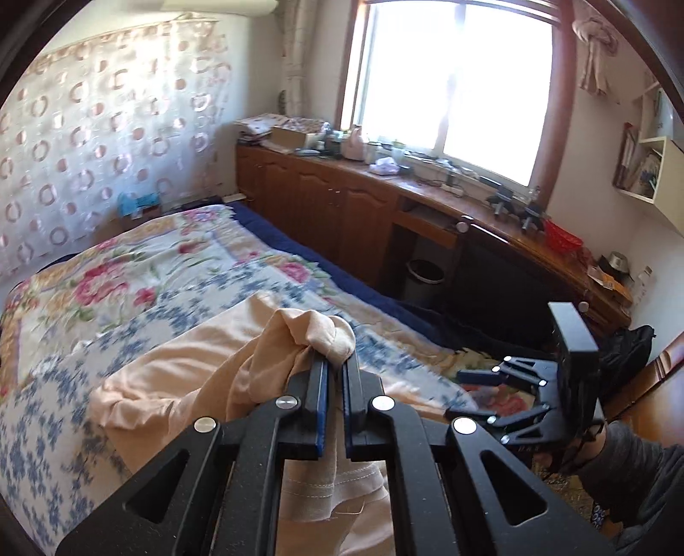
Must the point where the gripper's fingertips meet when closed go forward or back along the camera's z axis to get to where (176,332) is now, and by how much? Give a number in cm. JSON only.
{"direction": "forward", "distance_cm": 19.5}

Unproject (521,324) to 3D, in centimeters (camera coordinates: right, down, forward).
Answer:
(55.9, 11.1, 64.7)

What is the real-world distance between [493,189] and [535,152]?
398 mm

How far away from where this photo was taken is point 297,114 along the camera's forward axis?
1.725 metres

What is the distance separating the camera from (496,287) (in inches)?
26.43

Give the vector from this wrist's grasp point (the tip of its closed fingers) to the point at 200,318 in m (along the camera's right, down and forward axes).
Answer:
(-0.202, 0.012, 0.226)

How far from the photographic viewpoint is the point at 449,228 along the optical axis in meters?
1.143

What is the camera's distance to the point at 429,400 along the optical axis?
0.995ft

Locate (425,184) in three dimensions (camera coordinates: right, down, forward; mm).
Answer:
(496, -571, 1326)

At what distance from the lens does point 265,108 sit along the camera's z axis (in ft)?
6.054

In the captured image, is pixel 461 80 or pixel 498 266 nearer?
pixel 498 266

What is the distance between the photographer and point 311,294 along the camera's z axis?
44.1 cm

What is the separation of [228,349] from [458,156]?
1623mm

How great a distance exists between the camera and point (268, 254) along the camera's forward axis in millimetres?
1016

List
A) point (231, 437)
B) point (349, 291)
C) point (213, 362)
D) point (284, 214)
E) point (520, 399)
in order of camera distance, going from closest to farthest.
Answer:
1. point (231, 437)
2. point (213, 362)
3. point (520, 399)
4. point (349, 291)
5. point (284, 214)

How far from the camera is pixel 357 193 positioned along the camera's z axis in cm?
136.0

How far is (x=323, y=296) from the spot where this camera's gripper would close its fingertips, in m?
0.732

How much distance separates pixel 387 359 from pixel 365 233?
45.45 inches

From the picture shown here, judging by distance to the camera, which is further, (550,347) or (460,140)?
(460,140)

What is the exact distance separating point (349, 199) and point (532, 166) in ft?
3.658

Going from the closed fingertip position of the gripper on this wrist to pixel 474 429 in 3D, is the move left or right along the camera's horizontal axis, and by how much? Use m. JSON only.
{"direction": "right", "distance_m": 0.040}

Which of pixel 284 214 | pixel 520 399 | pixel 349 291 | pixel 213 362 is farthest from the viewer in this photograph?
pixel 284 214

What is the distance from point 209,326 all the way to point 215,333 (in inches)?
0.66

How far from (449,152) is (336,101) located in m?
0.908

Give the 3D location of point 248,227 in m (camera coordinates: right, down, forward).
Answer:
(-0.414, -0.286, 1.182)

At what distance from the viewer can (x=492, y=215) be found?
1.116 m
